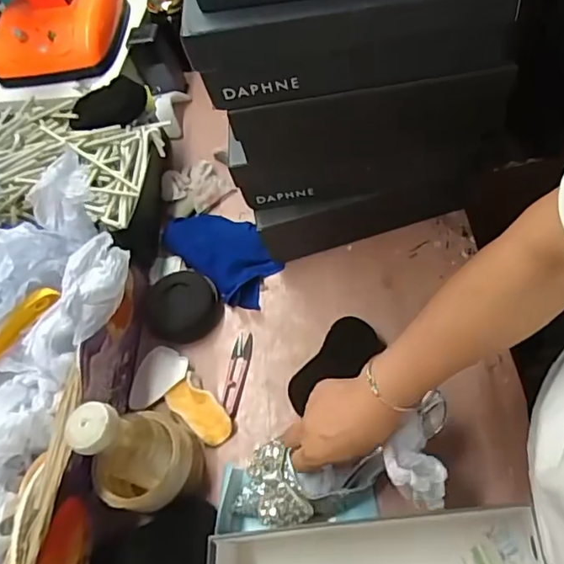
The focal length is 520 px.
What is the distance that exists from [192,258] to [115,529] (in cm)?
31.4

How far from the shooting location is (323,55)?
1.477 feet

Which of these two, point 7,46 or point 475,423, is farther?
point 7,46

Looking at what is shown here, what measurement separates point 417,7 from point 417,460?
1.357 ft

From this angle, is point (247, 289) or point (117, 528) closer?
point (117, 528)

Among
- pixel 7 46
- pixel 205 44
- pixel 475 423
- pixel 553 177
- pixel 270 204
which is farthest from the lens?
pixel 553 177

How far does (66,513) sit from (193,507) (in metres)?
0.129

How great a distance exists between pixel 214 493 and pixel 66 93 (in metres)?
0.609

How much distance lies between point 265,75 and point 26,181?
42.5 centimetres

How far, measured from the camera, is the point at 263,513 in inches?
22.63

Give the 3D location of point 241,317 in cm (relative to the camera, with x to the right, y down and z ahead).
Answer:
(-4.8, 4.1, 71.7)

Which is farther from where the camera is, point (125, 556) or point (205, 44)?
point (125, 556)

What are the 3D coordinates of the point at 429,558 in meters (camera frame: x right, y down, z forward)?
(0.155, 0.275, 0.564)

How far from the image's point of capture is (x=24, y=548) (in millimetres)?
508

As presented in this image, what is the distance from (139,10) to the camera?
866 millimetres

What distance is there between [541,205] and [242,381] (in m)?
0.433

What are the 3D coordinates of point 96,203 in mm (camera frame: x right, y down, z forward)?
(-253, -116, 765)

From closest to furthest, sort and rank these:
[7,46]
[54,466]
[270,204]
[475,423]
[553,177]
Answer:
[54,466]
[475,423]
[270,204]
[7,46]
[553,177]

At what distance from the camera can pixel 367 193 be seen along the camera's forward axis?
66.0 cm

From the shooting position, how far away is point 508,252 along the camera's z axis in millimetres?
387

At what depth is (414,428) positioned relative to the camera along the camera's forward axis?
51.9cm

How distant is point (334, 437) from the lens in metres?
0.503

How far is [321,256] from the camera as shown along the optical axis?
738 millimetres
